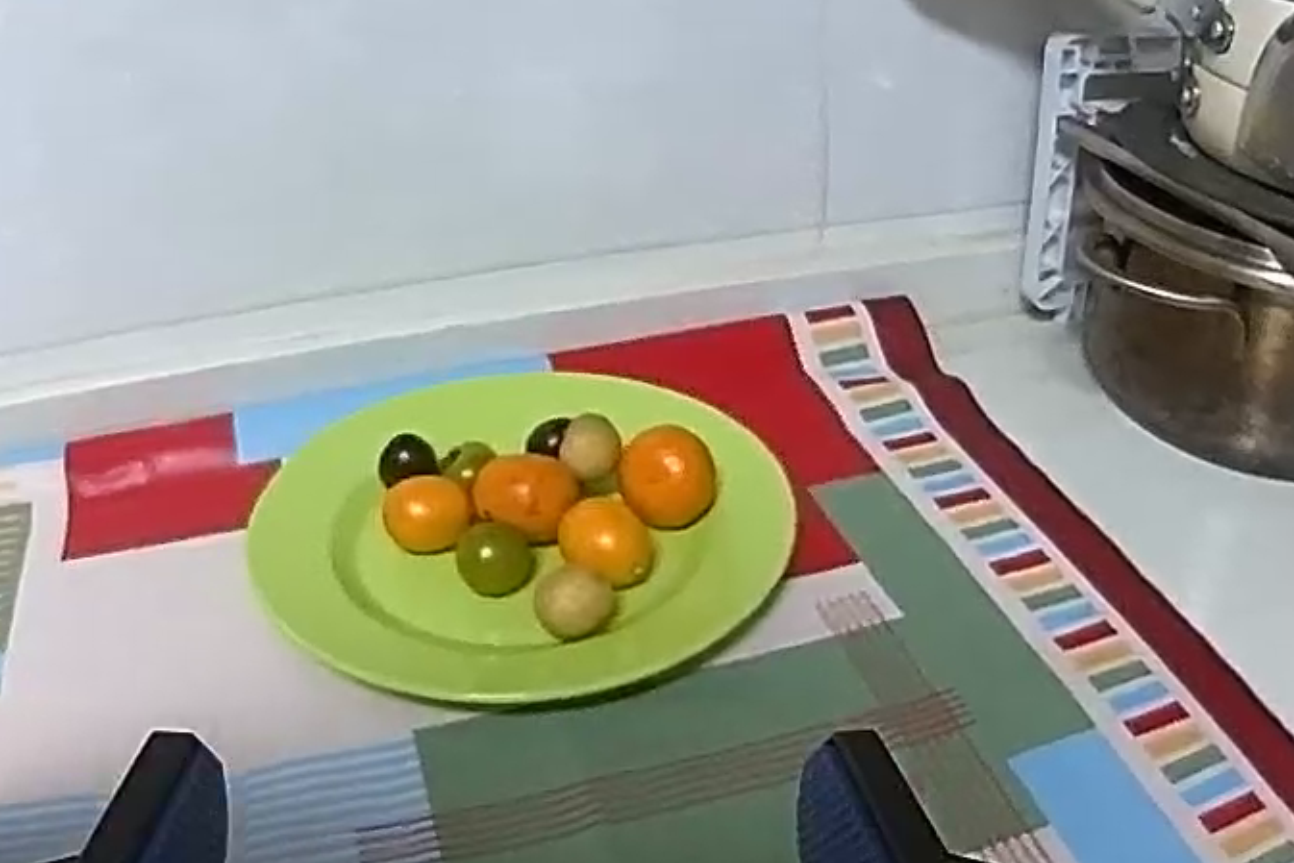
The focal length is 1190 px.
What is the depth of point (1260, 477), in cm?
48.2
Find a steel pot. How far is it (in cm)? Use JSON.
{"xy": [1246, 366], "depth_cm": 46.0}
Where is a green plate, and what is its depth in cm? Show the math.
Position in the image: (393, 617)
Edge pixels: (248, 540), (793, 540)
Apparent size = 793 − 248 = 545 px
True size ≈ 21.7 cm
Distance from the camera = focal length × true size / apparent size = 1190 × 21.7 / 545 = 47.4 cm
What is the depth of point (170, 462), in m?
0.545
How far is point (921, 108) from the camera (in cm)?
58.3
